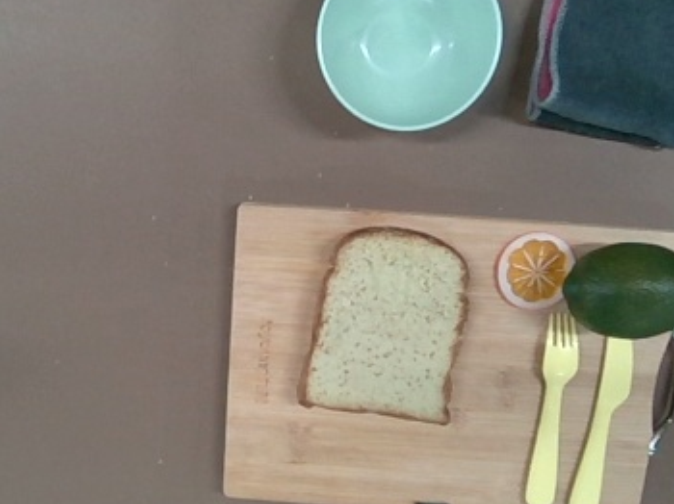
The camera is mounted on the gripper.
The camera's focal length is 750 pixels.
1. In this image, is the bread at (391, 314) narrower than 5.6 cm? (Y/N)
N
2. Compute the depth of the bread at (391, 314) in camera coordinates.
54.9 cm
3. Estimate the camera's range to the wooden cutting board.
59.5 cm
